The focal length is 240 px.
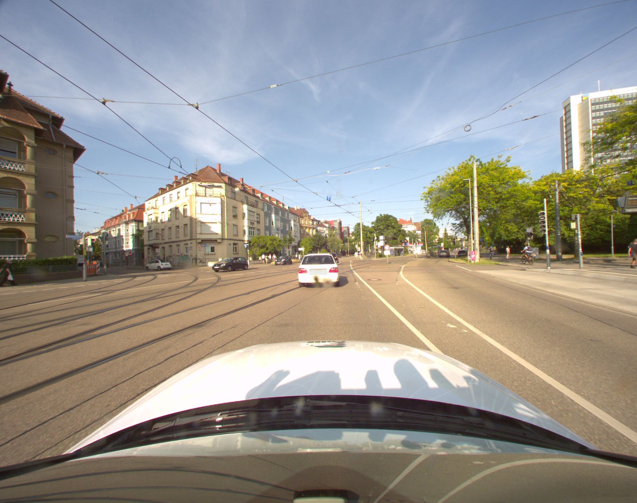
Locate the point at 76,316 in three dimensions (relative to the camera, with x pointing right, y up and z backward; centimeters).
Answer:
(-653, -173, -631)

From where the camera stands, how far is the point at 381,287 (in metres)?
9.67

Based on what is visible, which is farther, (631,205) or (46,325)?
(631,205)

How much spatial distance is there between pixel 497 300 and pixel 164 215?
2131 inches

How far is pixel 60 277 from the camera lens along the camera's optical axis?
61.9 ft

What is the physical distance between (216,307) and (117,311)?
2.69 meters

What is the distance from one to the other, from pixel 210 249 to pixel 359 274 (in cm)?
3383

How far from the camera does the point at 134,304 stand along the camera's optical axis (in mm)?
7684

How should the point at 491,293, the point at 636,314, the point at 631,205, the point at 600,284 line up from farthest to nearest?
the point at 631,205 → the point at 600,284 → the point at 491,293 → the point at 636,314

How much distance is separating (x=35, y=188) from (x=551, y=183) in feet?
164

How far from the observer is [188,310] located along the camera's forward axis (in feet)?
21.6

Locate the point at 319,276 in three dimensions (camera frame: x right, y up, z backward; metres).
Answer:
(-0.15, -1.02, -9.27)

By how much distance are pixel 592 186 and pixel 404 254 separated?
4989 cm

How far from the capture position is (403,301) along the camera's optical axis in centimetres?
728

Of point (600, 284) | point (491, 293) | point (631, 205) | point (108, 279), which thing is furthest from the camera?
point (108, 279)

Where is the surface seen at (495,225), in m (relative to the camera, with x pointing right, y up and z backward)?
(23.01, 3.26, -31.79)

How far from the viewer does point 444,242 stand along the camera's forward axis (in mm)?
79920

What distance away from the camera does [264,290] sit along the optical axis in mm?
9828

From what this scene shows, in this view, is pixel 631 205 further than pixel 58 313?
Yes

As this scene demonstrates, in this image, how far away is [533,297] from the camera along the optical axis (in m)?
7.30

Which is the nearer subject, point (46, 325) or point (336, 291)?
point (46, 325)

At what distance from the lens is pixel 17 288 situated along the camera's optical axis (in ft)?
46.6

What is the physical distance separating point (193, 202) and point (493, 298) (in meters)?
43.6
